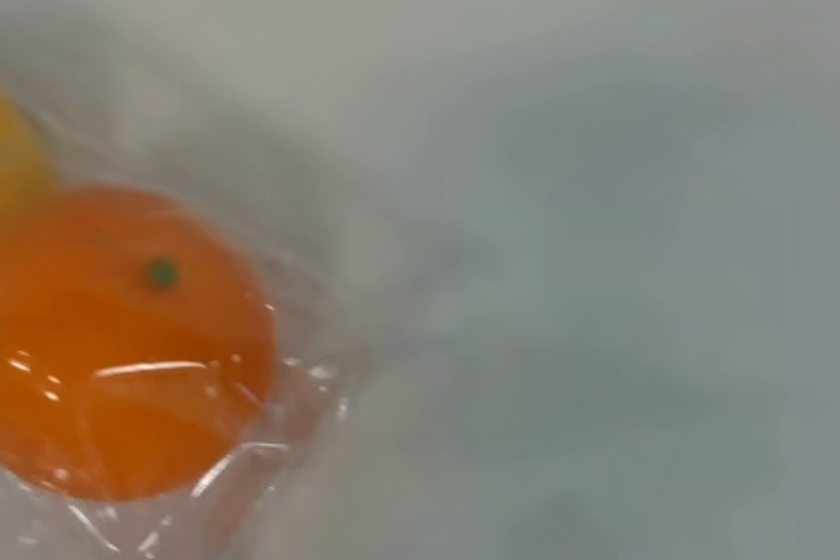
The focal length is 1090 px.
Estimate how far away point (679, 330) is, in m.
0.299
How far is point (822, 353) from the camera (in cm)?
29.3
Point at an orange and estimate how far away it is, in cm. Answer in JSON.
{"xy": [117, 337], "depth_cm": 24.6}
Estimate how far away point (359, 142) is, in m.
0.326
